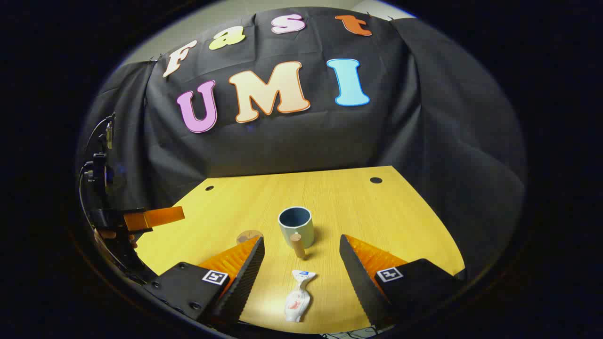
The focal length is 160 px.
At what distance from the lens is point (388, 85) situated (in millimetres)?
511

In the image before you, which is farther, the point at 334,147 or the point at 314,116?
the point at 334,147

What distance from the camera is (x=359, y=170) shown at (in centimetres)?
65.8

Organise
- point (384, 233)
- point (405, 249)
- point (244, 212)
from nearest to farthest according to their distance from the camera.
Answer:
point (405, 249) → point (384, 233) → point (244, 212)

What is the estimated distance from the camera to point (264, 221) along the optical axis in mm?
437

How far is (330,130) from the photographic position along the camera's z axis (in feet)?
2.156

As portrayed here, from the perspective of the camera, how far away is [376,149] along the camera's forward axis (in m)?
0.687

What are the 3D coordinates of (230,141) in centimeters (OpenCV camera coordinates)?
(-36.8, -18.7, 70.2)

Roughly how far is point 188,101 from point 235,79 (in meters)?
0.326

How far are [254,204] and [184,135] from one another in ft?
2.203

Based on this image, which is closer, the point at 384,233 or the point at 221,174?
the point at 384,233

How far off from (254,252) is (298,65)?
737 mm

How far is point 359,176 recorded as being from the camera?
0.606 meters

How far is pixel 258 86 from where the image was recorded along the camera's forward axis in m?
0.559

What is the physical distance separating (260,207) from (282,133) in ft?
1.282

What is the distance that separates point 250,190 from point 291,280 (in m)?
0.480

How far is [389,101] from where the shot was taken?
55.5cm

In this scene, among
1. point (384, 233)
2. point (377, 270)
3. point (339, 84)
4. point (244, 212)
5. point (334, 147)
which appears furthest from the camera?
point (334, 147)

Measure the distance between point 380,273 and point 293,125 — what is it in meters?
0.677

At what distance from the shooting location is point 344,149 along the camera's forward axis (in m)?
0.700

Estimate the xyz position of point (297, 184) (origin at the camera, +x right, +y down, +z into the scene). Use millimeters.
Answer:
(-20, 54, 625)

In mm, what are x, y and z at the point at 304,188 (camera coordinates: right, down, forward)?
(9, 66, 591)

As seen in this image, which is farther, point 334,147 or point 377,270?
point 334,147
